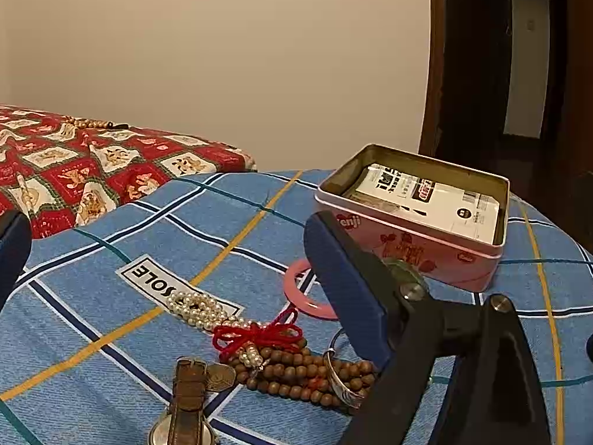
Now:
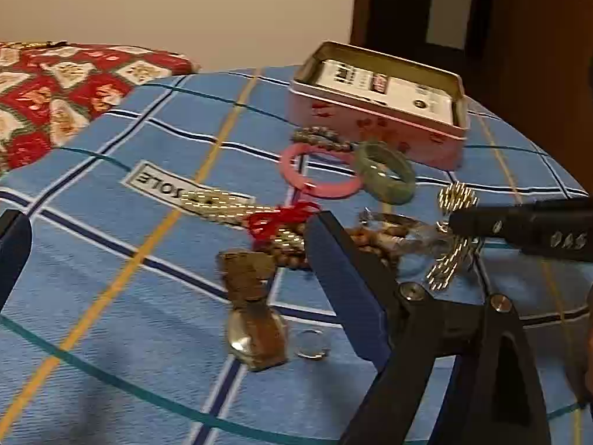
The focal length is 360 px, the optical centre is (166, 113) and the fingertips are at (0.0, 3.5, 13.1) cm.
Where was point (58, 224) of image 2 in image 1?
[41, 297]
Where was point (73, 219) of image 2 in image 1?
[56, 297]
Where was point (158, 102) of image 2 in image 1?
[183, 199]
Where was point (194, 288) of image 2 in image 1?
[141, 384]
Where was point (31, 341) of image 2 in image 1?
out of view
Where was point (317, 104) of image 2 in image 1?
[342, 215]
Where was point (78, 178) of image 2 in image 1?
[76, 260]
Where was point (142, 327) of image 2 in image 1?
[76, 403]
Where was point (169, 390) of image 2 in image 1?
out of view
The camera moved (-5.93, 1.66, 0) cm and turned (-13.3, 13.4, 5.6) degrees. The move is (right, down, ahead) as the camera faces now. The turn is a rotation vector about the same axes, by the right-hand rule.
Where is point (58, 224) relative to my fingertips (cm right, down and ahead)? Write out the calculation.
Same point in image 1: (41, 297)
Lens distortion: too large to triangulate
Estimated depth ≈ 22.2 cm
Right of the camera ≈ -7.1 cm
Down from the camera ≈ 7.3 cm
Offset = (right, down, depth) - fingertips = (-7.1, 7.3, 22.2) - (0.0, 3.5, 13.1) = (-7.1, 3.8, 9.1) cm
Between the fingers? no
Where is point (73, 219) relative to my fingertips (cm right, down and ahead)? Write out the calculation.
Same point in image 1: (56, 297)
Lens distortion: too large to triangulate
Estimated depth ≈ 22.6 cm
Right of the camera ≈ -6.1 cm
Down from the camera ≈ 7.0 cm
Offset = (right, down, depth) - fingertips = (-6.1, 7.0, 22.6) - (0.0, 3.5, 13.1) = (-6.1, 3.5, 9.5) cm
Between the fingers? no
